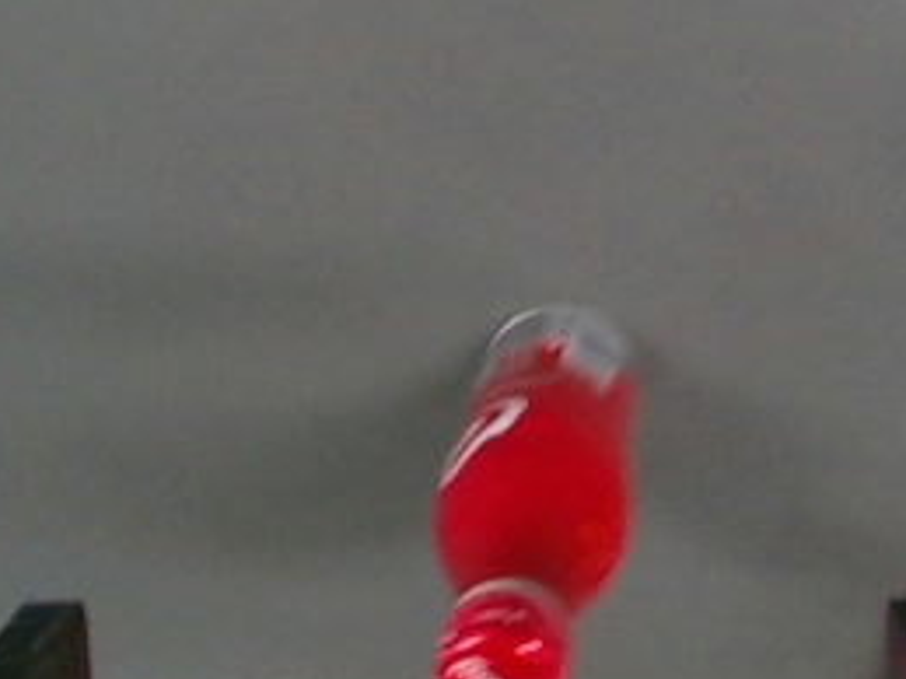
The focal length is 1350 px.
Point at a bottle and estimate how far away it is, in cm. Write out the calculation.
Position in the image: (529, 502)
Edges: (434, 518), (626, 528)
Size in the image = sqrt((626 - 434)**2 + (528 - 518)**2) = 192 px
Real size ~ 5.0 cm
Depth = focal length * real size / size in the image = 1350 * 5.0 / 192 = 35.2 cm
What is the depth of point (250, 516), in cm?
47.9
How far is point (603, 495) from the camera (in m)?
0.351
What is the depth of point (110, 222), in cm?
45.9
